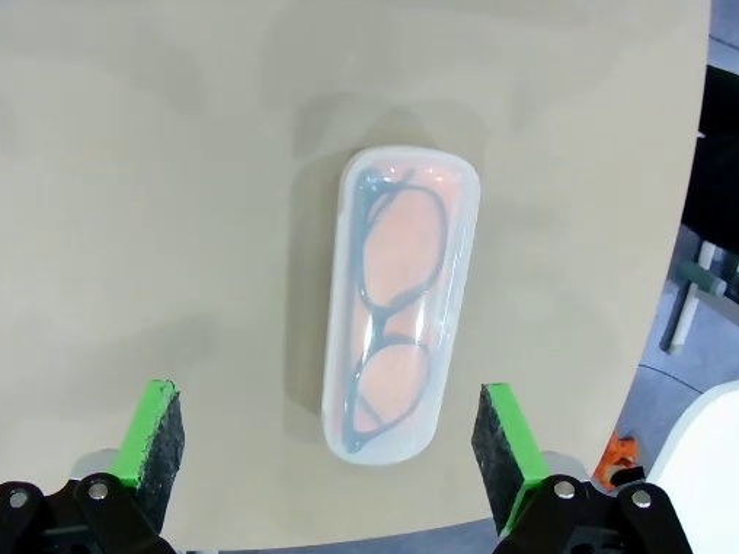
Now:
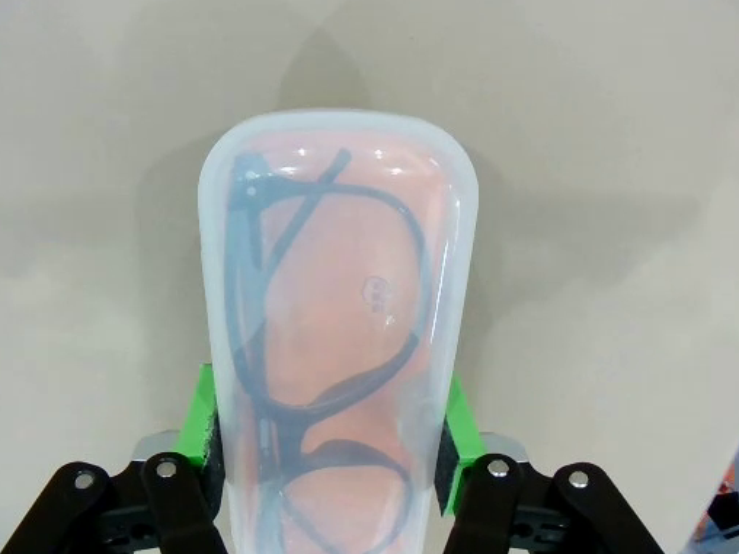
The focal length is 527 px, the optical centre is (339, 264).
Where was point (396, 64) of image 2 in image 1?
[417, 111]
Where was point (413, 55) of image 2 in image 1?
[427, 106]
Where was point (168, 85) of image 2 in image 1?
[269, 112]
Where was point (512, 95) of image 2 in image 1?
[483, 133]
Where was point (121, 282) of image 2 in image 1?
[213, 249]
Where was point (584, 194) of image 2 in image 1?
[522, 195]
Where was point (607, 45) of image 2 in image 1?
[543, 103]
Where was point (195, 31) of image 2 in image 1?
[292, 78]
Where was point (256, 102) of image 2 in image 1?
[328, 129]
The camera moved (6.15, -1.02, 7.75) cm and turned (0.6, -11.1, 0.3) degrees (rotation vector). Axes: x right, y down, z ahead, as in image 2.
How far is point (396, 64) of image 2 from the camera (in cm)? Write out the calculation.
Same point in image 1: (417, 111)
Lens distortion: too large to triangulate
Estimated depth ~ 14.0 cm
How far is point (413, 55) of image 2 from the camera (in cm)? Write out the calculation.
Same point in image 1: (427, 106)
Lens distortion: too large to triangulate
Estimated depth ~ 13.9 cm
